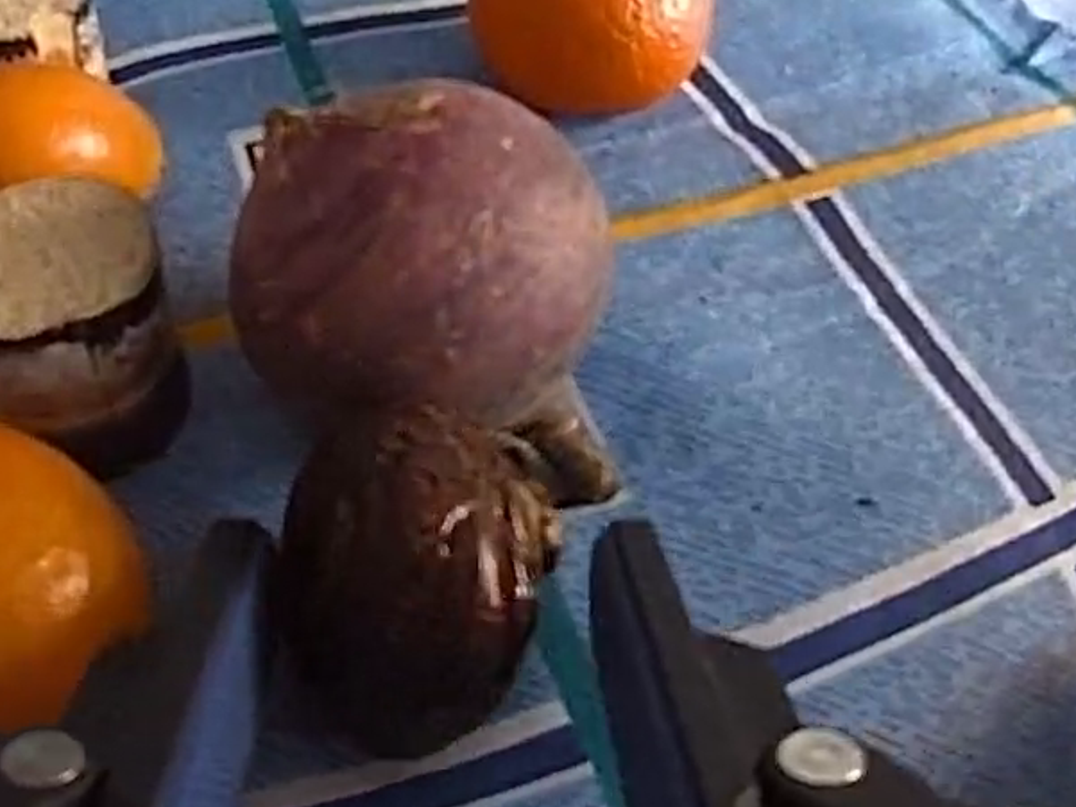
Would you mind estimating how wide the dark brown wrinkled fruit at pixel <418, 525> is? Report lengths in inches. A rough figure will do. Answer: 1 in.
